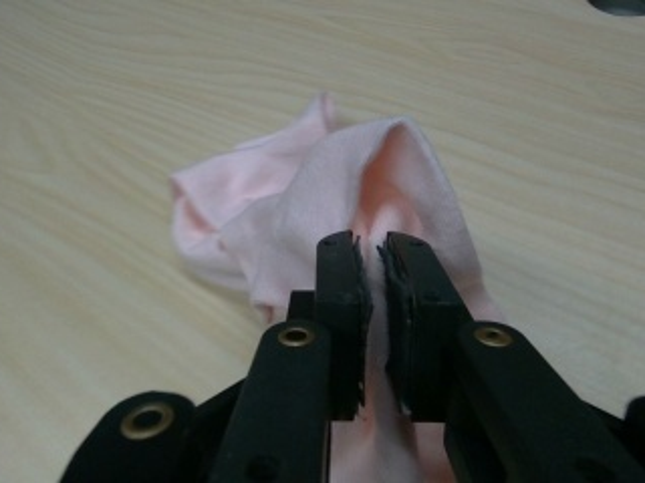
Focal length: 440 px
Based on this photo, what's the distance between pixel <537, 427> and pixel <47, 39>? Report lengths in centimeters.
44.0 cm.
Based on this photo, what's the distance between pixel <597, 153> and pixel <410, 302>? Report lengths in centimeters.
18.4 cm.
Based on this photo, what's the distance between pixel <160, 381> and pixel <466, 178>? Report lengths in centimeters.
17.2 cm.
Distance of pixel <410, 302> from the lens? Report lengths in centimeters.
7.8 cm.
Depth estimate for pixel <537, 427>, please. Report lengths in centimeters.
5.1 cm.
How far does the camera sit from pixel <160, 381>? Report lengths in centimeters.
19.3 cm.
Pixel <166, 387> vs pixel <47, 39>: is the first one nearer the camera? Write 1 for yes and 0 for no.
1
